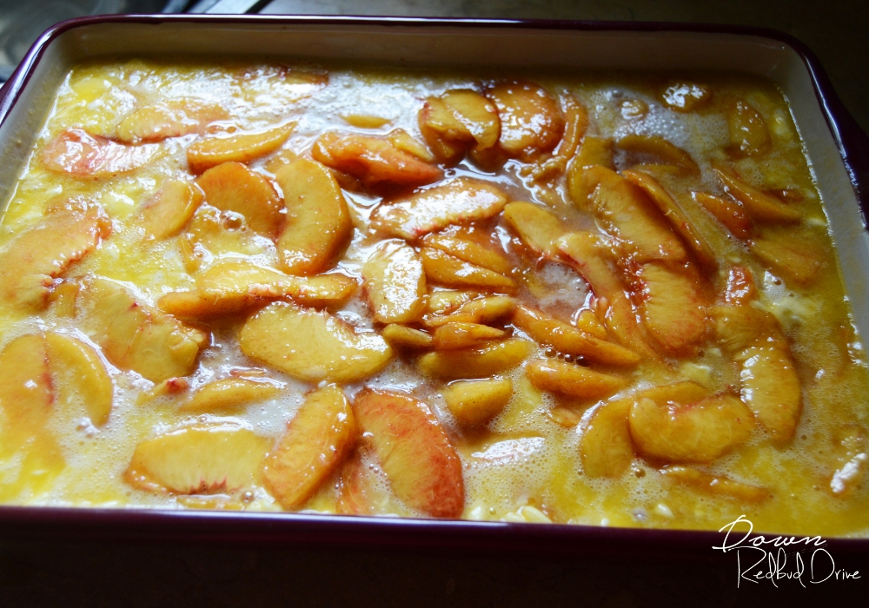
- open gripper how much for the peach slice at (312, 344)? Measure in cm.
= 2.5
- Estimate the actual length of the sliced peach at (253, 290). Measure in cm.
= 7.5
- Longest visible extent of the peach slice at (312, 344)? Measure in cm.
= 5.4
